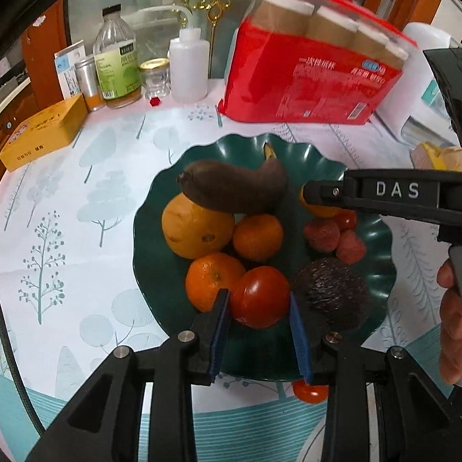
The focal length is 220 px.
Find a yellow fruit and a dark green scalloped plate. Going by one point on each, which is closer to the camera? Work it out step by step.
Yellow fruit: at (196, 229), depth ≈ 14.3 cm
Dark green scalloped plate: at (310, 163), depth ≈ 23.2 cm
Depths: 14.3 < 23.2
Closer: yellow fruit
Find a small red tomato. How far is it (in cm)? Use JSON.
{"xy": [310, 391], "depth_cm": 12.7}
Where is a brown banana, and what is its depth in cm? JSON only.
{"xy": [232, 187], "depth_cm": 12.4}
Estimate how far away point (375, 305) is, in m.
0.164
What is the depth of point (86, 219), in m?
0.177
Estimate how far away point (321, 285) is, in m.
0.129
